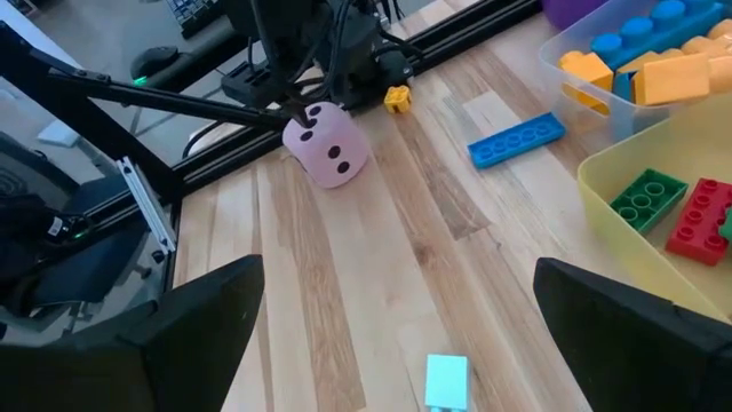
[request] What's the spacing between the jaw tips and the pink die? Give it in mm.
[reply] Roughly 338 millimeters
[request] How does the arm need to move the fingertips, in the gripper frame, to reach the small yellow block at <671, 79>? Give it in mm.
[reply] Right: 215 millimeters, up: 49 millimeters and forward: 195 millimeters
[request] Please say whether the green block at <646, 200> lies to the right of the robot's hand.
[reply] Yes
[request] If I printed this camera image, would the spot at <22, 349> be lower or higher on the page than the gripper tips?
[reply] Lower
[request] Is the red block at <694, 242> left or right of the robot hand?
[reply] Right
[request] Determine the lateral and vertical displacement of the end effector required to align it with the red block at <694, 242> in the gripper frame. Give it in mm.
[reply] Right: 234 millimeters and down: 65 millimeters
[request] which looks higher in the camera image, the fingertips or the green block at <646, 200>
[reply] The green block at <646, 200>
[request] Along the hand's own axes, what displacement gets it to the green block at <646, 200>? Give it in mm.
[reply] Right: 221 millimeters, down: 46 millimeters and forward: 194 millimeters
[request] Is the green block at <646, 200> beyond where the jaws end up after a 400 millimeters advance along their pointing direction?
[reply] No
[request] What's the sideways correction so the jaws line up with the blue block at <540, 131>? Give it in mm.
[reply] Right: 174 millimeters
